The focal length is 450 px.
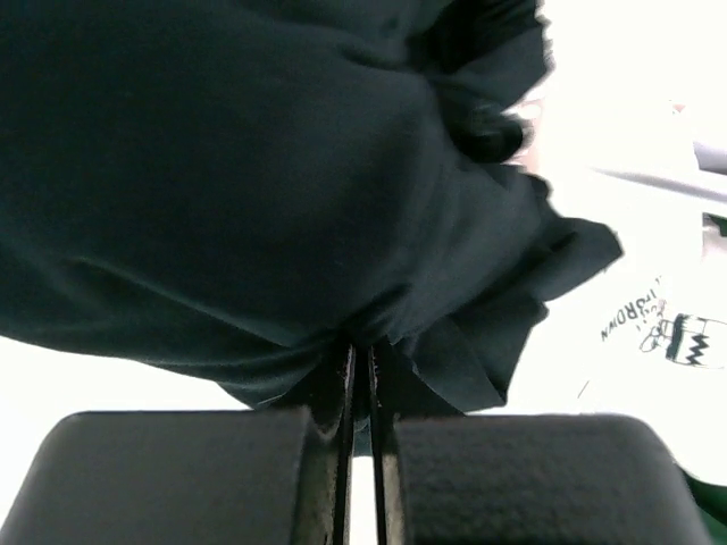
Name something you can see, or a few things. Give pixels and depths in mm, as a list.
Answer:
- black garment (261, 170): 118 mm

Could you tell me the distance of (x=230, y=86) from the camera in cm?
11.4

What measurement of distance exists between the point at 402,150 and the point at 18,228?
10.1 centimetres

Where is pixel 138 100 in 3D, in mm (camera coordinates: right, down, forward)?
(-58, -44, 111)

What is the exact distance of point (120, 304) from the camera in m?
0.122

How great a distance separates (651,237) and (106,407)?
2.343 ft

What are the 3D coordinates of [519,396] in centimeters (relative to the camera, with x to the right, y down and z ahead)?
(19.9, 15.8, 57.9)

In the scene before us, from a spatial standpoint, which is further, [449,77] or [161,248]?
[449,77]

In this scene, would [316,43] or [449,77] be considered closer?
[316,43]

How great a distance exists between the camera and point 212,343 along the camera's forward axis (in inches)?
4.99

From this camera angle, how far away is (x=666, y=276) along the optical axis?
0.704m

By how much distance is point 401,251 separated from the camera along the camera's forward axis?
123 millimetres

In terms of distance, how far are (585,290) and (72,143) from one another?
598 mm

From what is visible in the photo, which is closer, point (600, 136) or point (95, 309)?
point (95, 309)

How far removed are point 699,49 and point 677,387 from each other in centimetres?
44.3

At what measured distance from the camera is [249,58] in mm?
115

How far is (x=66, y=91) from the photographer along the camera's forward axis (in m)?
0.106

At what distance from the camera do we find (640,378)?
25.99 inches
